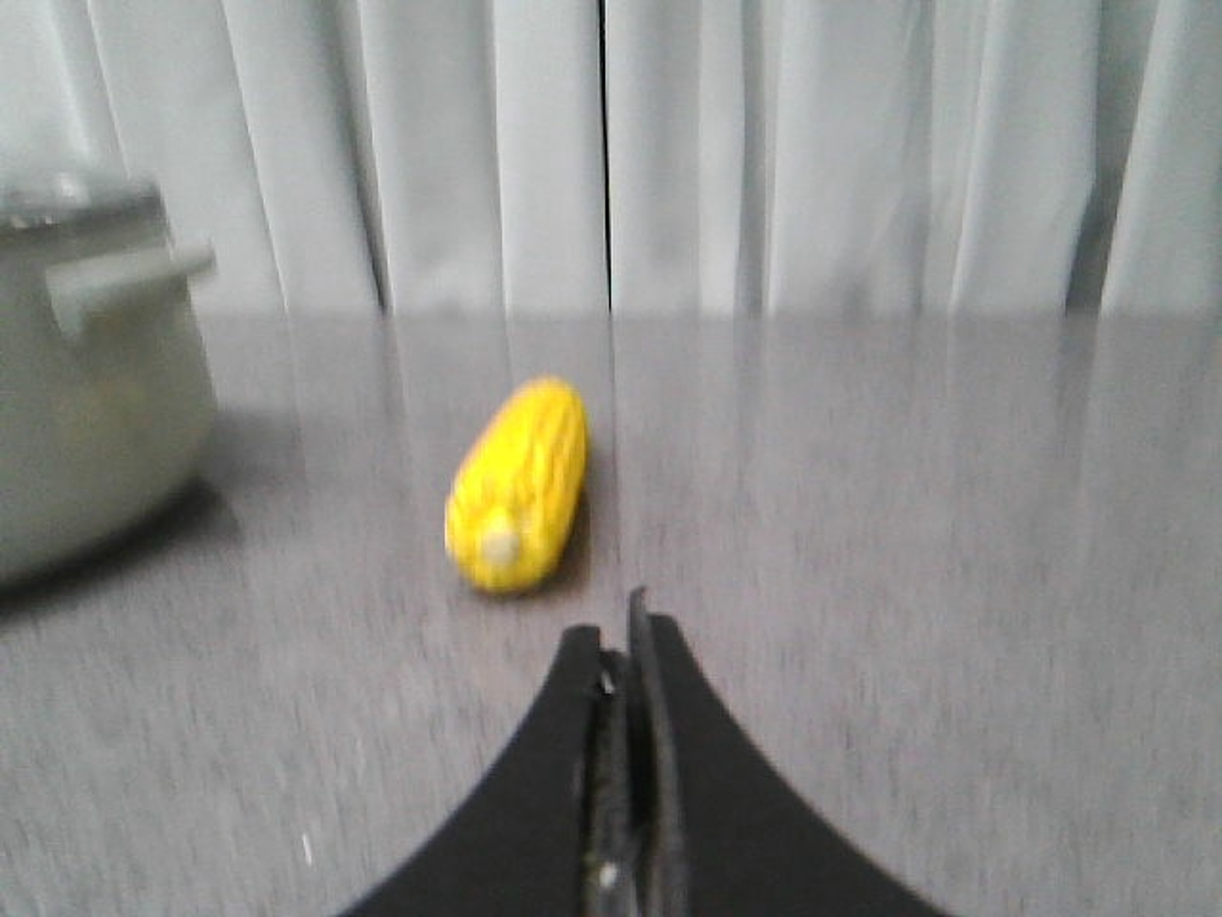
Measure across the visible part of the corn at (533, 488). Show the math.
Actual size: about 4.8 cm
Opposite edges: (461, 467), (575, 500)
Apparent size = sqrt((575 - 461)^2 + (500 - 467)^2) = 119 px
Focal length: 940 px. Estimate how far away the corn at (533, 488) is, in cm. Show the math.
Distance from the camera = focal length * actual size / apparent size = 940 * 4.8 / 119 = 37.9 cm
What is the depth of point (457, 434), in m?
0.54
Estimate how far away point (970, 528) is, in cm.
41.0
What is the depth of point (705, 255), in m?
0.76
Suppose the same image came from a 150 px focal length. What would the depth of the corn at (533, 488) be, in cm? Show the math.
Distance from the camera = focal length * actual size / apparent size = 150 * 4.8 / 119 = 6.1 cm
